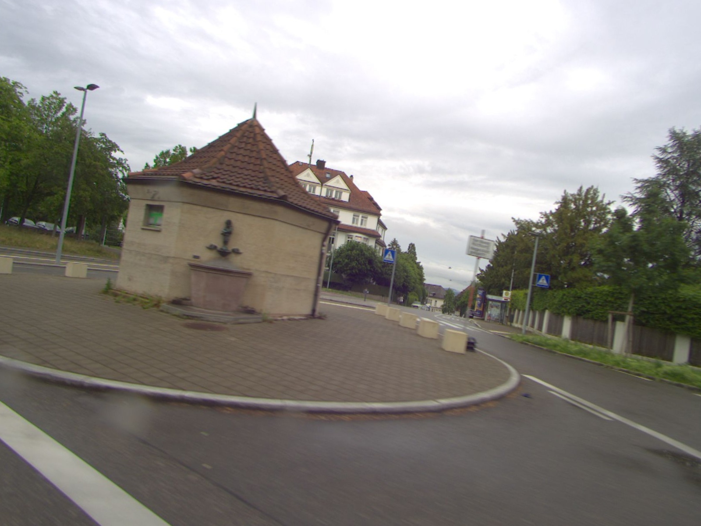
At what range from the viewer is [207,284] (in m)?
8.87

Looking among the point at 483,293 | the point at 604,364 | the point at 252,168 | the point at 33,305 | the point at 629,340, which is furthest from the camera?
the point at 483,293

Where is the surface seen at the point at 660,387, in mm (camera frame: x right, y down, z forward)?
(8207, 3177, 10921)

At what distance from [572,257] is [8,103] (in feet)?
130

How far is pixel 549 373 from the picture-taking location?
9986 mm

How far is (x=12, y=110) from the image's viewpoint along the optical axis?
109ft

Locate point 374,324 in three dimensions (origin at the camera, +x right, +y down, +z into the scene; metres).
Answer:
(0.72, 1.75, 12.68)

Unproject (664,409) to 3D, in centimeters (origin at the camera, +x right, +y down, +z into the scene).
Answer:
(596, 267, 781)

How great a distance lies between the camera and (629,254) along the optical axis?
15.4 meters

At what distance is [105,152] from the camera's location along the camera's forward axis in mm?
35695

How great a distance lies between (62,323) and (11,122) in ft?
116

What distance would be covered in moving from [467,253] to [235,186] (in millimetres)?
5830

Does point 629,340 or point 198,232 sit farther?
point 629,340

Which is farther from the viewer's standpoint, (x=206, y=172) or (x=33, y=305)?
(x=206, y=172)

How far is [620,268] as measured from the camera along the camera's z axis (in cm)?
1645

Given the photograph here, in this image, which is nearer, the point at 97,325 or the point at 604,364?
the point at 97,325

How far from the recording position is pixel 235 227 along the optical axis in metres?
9.62

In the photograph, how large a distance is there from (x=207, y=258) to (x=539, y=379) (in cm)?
739

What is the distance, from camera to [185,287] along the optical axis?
30.9 ft

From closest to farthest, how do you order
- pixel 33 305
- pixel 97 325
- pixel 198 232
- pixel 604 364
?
pixel 97 325
pixel 33 305
pixel 198 232
pixel 604 364

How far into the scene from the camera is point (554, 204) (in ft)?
85.3

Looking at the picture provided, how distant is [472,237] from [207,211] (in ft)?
20.9

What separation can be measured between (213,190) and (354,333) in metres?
4.24
